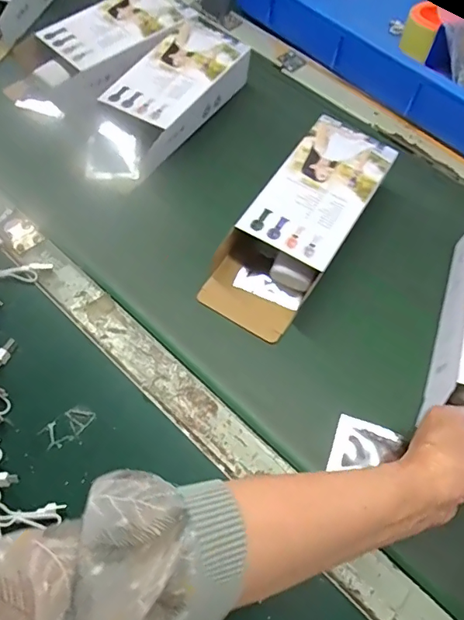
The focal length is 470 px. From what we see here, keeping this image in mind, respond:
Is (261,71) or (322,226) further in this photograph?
(261,71)

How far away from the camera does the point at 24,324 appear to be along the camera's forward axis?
442mm

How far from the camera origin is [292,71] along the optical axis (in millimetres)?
651

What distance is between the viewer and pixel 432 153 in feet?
1.922

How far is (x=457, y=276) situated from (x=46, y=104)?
0.521m

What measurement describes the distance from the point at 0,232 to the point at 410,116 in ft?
1.714

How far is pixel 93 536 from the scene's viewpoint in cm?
21.9

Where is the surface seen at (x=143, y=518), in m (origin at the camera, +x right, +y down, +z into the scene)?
(-0.044, 0.104, 0.233)

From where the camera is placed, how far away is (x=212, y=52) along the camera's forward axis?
0.575m

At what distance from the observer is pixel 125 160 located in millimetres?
532

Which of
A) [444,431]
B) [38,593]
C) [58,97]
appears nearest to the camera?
[38,593]

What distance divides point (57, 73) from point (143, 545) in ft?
1.844

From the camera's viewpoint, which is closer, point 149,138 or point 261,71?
point 149,138

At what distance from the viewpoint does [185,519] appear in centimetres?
23.6

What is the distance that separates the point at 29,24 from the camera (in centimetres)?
66.3

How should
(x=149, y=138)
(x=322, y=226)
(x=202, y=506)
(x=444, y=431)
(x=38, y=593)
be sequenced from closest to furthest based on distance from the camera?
(x=38, y=593)
(x=202, y=506)
(x=444, y=431)
(x=322, y=226)
(x=149, y=138)

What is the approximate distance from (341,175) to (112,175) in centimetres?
25.2

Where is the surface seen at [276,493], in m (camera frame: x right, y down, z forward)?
(0.026, 0.107, 0.273)

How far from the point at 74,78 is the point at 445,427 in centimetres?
55.0

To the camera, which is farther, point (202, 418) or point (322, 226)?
point (322, 226)

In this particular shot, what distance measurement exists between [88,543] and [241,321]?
0.280 meters

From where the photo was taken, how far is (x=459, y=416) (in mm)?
354

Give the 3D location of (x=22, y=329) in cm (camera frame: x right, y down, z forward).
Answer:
(-19.7, 1.8, 44.1)
